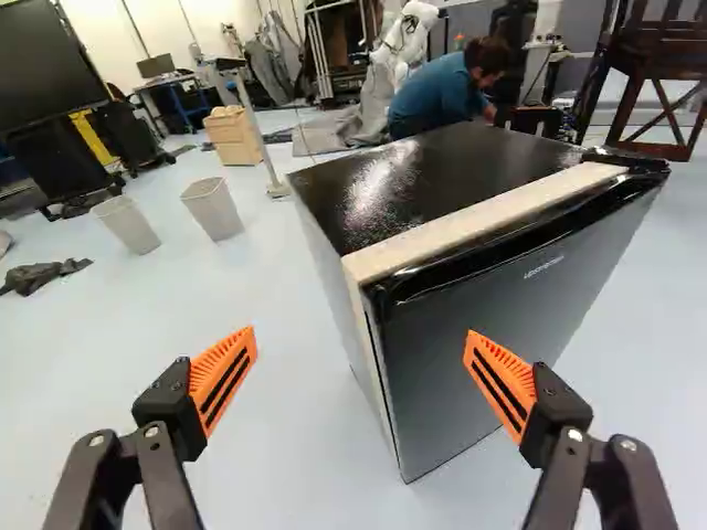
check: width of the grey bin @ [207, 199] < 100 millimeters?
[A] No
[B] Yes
A
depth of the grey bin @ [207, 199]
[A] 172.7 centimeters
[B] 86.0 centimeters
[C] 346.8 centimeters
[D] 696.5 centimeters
A
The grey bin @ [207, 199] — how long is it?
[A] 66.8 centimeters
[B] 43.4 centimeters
B
